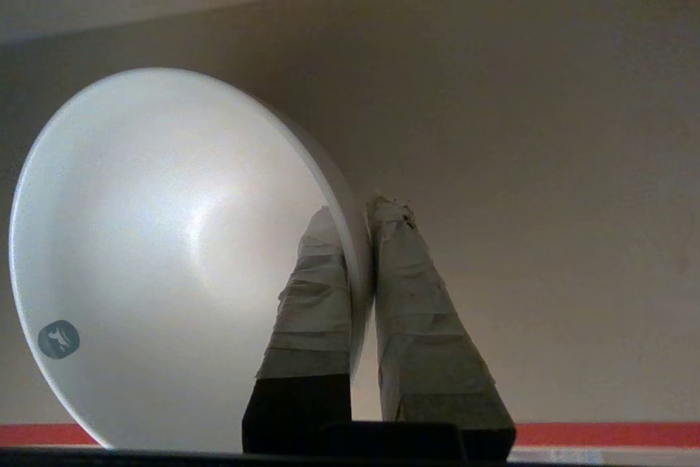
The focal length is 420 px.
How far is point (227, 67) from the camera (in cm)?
28.3
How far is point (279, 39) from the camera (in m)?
0.286
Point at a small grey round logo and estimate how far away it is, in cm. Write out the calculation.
Position in the image: (59, 339)
Opposite edges: (48, 324), (69, 355)
Apparent size = √((69 - 48)² + (355 - 324)²) = 37 px
Actual size ≈ 1.3 cm
Distance = focal length · actual size / apparent size = 420 · 1.3 / 37 = 14.8 cm
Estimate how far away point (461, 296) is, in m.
0.199
